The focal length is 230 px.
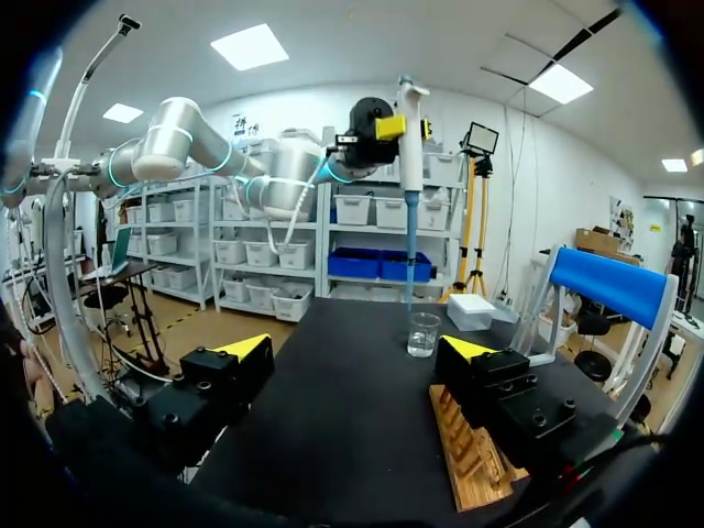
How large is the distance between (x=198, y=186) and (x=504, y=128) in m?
3.501

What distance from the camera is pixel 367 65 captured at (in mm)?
1781

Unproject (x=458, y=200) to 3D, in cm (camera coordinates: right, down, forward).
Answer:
(98.9, -55.1, 207.2)

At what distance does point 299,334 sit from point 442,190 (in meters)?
1.494

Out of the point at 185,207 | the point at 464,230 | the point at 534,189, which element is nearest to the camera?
the point at 464,230

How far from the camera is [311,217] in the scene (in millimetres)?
2021

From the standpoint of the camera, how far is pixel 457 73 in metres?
1.660

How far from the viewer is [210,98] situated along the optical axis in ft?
6.931

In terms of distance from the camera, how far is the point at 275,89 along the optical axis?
221.7cm

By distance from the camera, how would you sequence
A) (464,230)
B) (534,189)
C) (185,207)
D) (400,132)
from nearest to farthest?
(400,132) → (464,230) → (185,207) → (534,189)

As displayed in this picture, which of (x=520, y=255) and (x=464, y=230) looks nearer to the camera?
(x=464, y=230)

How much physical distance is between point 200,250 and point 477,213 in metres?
3.345

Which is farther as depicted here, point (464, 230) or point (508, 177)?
point (508, 177)

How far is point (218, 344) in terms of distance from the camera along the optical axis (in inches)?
60.92

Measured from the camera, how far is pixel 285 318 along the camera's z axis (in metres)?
1.949

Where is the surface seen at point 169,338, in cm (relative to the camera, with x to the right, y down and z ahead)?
(-163.9, 71.2, 145.0)

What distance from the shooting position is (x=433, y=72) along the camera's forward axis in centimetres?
174.1

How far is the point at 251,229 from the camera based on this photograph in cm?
245.9

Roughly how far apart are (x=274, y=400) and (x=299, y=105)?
111.52 inches

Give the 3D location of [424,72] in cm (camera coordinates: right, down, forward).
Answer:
(70.3, -193.5, 177.9)

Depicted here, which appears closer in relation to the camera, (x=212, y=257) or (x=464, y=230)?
(x=464, y=230)

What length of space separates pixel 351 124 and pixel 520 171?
2.806 meters

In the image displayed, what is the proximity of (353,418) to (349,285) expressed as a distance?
2051 millimetres
